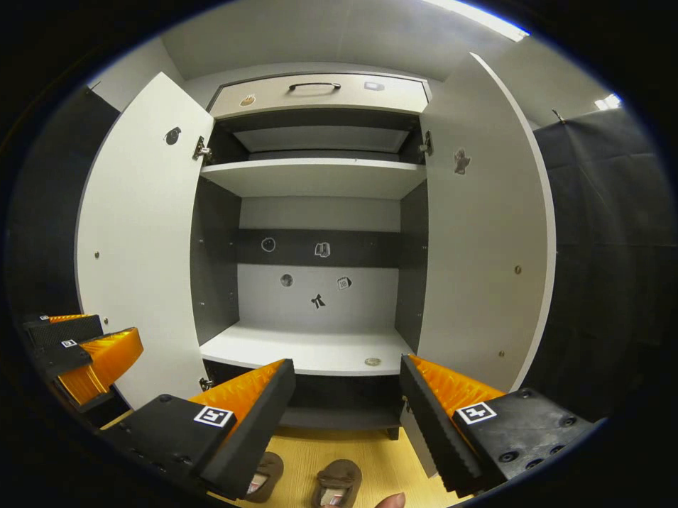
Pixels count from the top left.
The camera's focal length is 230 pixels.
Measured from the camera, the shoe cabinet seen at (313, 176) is 19.1 inches away.
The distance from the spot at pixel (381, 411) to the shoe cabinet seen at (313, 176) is 26.9 inches.
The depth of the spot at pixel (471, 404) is 2.8 inches.
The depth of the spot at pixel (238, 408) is 3.1 inches.
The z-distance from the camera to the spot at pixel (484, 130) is 7.7 inches.
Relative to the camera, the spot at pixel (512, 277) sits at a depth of 6.9 inches.
